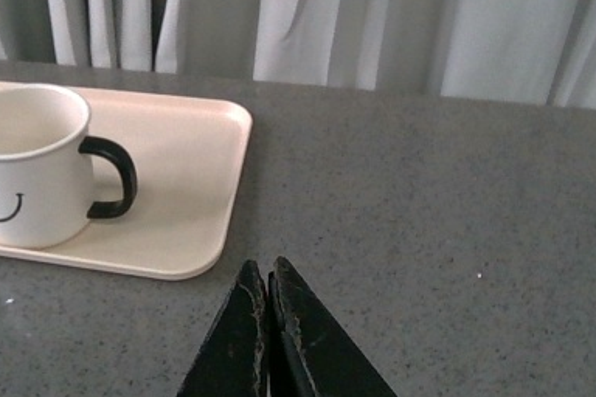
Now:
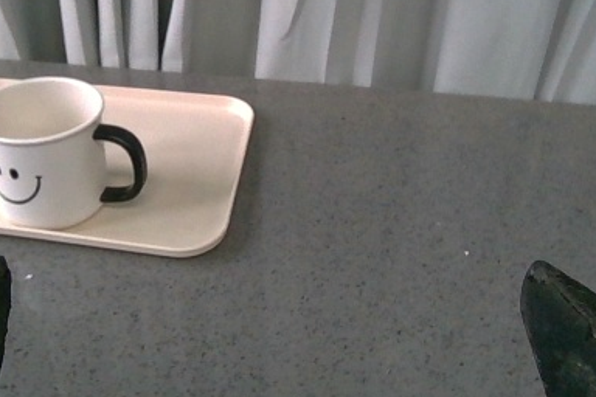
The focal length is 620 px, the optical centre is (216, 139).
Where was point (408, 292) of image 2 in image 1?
[418, 319]
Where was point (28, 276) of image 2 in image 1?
[9, 301]
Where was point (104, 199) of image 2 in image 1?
[92, 215]
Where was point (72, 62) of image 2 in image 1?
[61, 62]
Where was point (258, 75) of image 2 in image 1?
[256, 76]
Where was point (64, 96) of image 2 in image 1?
[48, 106]
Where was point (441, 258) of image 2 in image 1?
[452, 280]
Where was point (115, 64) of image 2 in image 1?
[107, 64]
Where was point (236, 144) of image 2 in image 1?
[233, 154]
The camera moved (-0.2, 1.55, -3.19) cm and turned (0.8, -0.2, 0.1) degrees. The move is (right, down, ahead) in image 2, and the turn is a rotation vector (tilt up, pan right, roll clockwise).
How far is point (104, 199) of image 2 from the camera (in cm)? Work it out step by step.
Match in image 1: (92, 215)
Lens distortion: small
Without the rotation = (92, 215) rotated by (-0.8, 0.2, -0.1) degrees = (94, 224)
Disparity in y = 224 - 199 = 25 px
Pixels from centre = 224 - 139 = 85 px
Depth = (focal length * move down - pixels from centre * move ahead) / disparity = (620 * 1.55 - 85 * (-3.19)) / 25 = (961 - (-271.15)) / 25 = 1232.15 / 25 = 49.3 cm
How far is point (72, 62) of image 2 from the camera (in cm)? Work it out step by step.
Match in image 1: (61, 62)
Lens distortion: small
Without the rotation = (61, 62) rotated by (-0.8, 0.2, -0.1) degrees = (63, 71)
Disparity in x = 63 - 72 = -9 px, too small to triangulate
Depth by eye ≈ 73.1 cm
